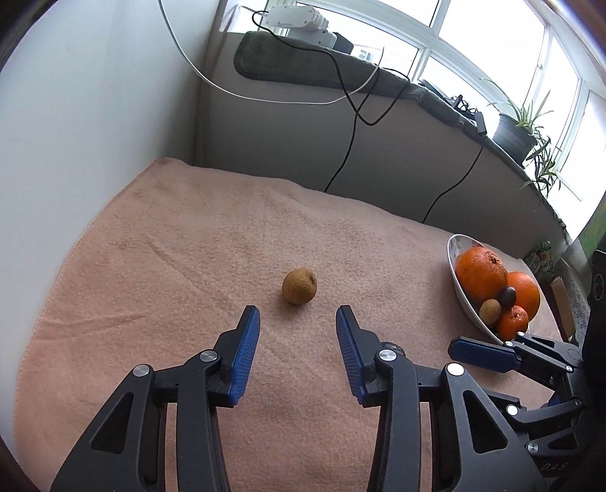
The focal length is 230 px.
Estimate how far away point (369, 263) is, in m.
0.218
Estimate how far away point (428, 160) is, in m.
0.379
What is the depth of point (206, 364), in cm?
7.1
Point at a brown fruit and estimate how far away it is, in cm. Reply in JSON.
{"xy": [299, 286], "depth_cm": 15.6}
